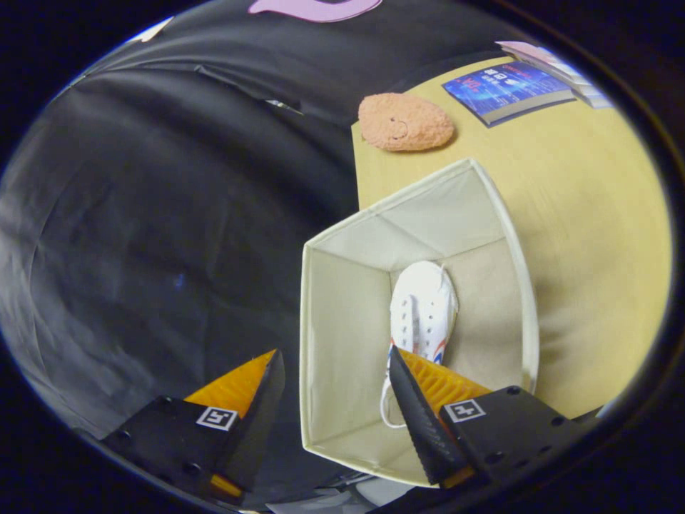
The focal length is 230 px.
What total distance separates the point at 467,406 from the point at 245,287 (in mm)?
426

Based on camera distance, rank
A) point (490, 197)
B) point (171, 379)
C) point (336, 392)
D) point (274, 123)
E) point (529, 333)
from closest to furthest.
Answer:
1. point (529, 333)
2. point (490, 197)
3. point (336, 392)
4. point (171, 379)
5. point (274, 123)

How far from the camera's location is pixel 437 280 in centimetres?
26.3

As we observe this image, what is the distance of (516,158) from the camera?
23.9cm

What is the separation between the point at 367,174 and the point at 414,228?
30.9 cm

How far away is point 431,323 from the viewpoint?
0.252 meters

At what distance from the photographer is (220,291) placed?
1.249 ft

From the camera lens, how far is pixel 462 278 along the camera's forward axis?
0.884 feet

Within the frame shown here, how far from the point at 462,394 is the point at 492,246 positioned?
22.9 centimetres

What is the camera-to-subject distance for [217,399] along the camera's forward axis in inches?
2.91

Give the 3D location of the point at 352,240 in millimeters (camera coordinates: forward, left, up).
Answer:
(233, -10, 19)

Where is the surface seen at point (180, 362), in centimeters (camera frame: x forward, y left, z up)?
(28.8, 27.7, -20.3)

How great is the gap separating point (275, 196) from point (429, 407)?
1.749 feet

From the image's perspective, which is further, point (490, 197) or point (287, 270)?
point (287, 270)

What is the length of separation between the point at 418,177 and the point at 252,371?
1.299 feet

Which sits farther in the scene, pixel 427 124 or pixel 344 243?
pixel 427 124

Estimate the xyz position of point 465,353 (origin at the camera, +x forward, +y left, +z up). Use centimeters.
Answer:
(24.4, -15.8, -13.9)

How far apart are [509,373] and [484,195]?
23.4cm

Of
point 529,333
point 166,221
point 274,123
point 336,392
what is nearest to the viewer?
point 529,333

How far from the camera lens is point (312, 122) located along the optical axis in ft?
2.077

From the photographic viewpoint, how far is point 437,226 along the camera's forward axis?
208 mm

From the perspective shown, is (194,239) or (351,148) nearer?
(194,239)

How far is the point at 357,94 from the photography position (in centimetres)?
54.8
